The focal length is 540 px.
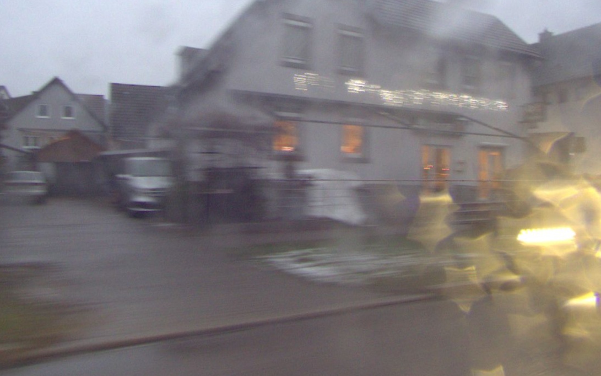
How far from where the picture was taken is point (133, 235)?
1090 centimetres

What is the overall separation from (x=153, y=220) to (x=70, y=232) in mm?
2633

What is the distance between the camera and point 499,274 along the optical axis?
8.28m

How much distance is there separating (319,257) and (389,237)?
2704 mm

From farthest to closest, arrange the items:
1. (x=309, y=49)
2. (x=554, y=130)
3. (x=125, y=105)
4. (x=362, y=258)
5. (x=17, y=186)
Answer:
(x=125, y=105)
(x=554, y=130)
(x=17, y=186)
(x=309, y=49)
(x=362, y=258)

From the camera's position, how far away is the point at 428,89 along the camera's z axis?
2086cm

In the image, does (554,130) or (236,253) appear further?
(554,130)

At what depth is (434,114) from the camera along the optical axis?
20961 mm

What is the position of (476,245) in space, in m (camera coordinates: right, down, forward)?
(3.07, 0.96, 9.78)

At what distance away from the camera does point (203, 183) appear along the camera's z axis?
1249 centimetres

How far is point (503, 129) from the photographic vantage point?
23.7 metres

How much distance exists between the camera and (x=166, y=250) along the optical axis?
9261 millimetres

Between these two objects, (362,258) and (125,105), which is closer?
(362,258)

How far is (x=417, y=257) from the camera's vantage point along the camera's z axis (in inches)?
337

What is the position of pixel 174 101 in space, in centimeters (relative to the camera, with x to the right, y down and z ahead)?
(-490, -322, 2073)

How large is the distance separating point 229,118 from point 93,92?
51206mm

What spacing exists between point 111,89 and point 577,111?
34.7 m

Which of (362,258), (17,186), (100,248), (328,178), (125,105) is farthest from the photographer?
(125,105)

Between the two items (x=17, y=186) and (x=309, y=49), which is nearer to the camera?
(x=309, y=49)

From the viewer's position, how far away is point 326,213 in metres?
14.2

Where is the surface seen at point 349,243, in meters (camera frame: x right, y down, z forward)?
(0.86, 0.95, 9.88)

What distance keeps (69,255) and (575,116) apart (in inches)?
1244

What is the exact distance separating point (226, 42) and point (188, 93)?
5.40m
